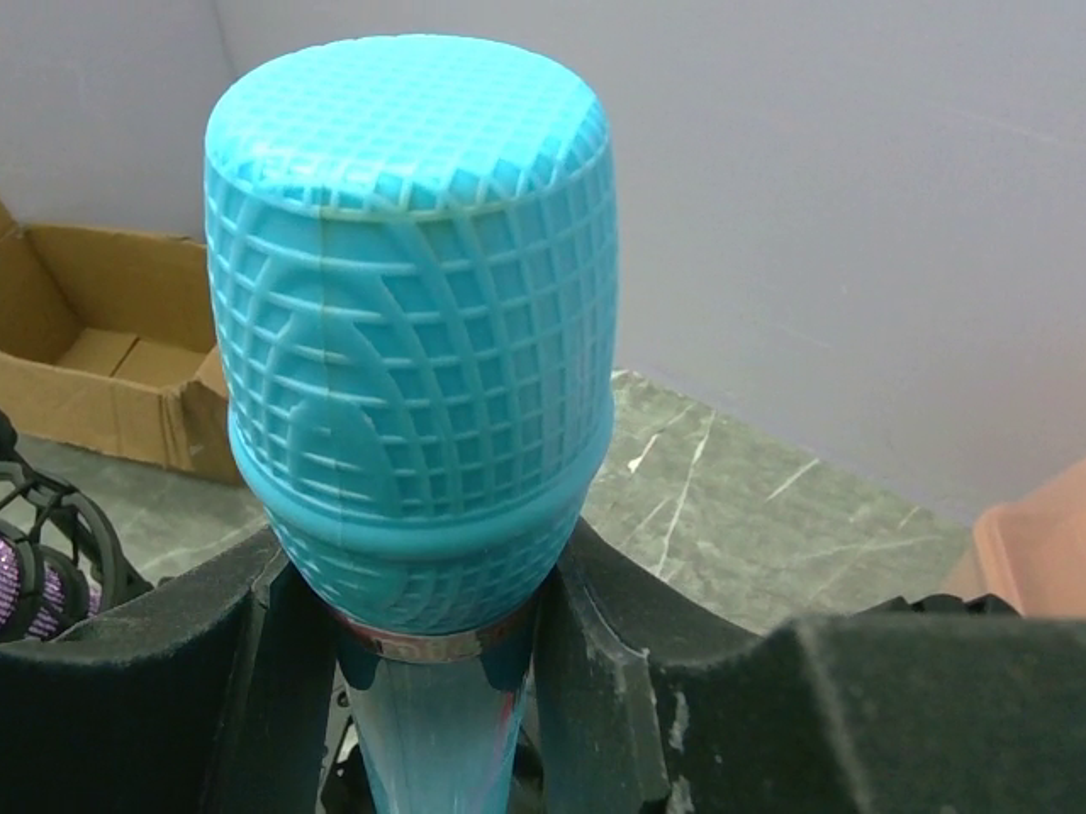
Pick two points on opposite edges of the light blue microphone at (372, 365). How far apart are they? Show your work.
Physical span ~ 4.1 cm
Endpoints: (226, 374), (611, 352)
Span in pixels = sqrt((611 - 226)**2 + (374 - 352)**2) = 386 px
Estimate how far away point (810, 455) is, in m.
0.62
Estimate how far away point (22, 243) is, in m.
0.64
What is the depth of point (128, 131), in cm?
69.2
